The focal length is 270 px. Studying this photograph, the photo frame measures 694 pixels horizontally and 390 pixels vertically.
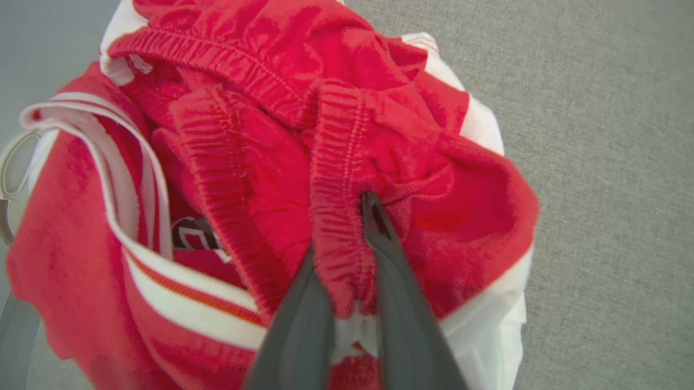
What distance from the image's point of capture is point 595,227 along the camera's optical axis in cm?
13.6

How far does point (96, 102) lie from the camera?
0.352 ft

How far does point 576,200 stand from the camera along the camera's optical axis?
0.139m

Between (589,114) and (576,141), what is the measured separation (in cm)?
1.9

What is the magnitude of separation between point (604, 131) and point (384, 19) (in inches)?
5.68

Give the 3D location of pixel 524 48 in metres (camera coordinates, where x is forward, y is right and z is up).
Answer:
(0.155, 0.107, 0.083)

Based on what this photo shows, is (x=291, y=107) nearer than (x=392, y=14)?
Yes

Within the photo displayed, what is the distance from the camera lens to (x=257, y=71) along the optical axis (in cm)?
11.2

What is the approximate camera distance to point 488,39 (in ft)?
0.515

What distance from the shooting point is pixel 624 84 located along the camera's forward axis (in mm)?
149

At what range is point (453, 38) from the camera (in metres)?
0.158

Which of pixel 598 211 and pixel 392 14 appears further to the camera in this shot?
pixel 392 14

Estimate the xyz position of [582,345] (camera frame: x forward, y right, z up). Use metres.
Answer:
(0.129, 0.121, -0.083)

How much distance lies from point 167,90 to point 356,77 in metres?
0.094

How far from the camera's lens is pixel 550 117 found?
0.147m

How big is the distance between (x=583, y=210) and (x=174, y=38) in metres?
0.222

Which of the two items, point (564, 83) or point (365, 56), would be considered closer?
point (365, 56)

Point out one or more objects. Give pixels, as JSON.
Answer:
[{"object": "ribbed red waistband", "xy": [336, 179]}]
